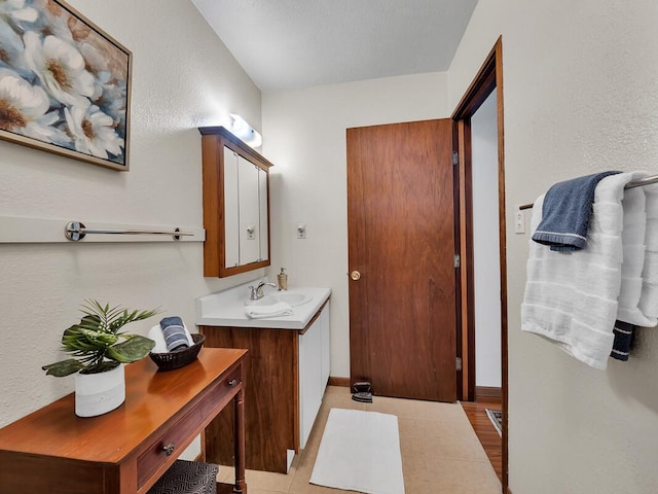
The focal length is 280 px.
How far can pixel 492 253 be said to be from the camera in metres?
2.18

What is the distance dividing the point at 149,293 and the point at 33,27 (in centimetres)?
96

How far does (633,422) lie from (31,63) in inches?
74.5

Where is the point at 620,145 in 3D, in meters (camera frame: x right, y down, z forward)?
(0.76, -0.27, 0.73)

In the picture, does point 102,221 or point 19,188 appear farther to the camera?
point 102,221

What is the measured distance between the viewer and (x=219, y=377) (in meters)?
1.02

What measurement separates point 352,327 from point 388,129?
1.62 metres

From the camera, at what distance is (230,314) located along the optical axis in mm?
1621

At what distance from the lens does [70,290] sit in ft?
3.05

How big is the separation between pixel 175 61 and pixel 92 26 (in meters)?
0.51

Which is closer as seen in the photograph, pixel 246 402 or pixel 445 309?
pixel 246 402

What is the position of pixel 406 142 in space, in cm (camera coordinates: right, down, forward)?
(61, -82, 219)

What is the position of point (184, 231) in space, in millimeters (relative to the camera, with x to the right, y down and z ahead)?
(-751, -83, 1450)

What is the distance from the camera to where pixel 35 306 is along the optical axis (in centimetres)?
83

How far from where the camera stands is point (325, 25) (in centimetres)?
176

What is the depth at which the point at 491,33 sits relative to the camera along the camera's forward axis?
144 centimetres

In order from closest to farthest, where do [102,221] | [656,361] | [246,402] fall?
1. [656,361]
2. [102,221]
3. [246,402]

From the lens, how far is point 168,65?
1.40 m

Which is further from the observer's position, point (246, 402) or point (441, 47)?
point (441, 47)

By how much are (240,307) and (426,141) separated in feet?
6.02

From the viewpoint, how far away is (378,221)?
223 cm

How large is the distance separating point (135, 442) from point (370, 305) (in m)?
1.78

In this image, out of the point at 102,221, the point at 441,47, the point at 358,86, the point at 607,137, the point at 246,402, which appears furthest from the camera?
the point at 358,86
